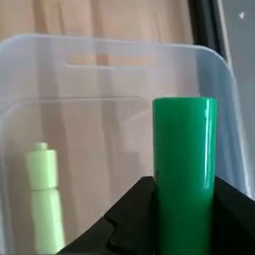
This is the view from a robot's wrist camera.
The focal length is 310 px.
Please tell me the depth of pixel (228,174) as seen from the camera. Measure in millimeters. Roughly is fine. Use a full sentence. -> Relative to the camera, pixel (228,174) sits at a depth of 256 mm.
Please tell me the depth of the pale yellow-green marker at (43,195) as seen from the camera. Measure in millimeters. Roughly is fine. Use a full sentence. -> Relative to the camera, the pale yellow-green marker at (43,195) sits at a depth of 190 mm.
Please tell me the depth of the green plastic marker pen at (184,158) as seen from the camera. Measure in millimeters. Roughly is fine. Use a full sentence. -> Relative to the camera, the green plastic marker pen at (184,158) sits at a depth of 79 mm.
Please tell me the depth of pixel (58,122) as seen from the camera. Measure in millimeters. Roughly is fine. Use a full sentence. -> Relative to the camera, pixel (58,122) sits at a depth of 219 mm.
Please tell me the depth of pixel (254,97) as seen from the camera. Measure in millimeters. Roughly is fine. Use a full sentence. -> Relative to the camera, pixel (254,97) sits at a depth of 1437 mm.
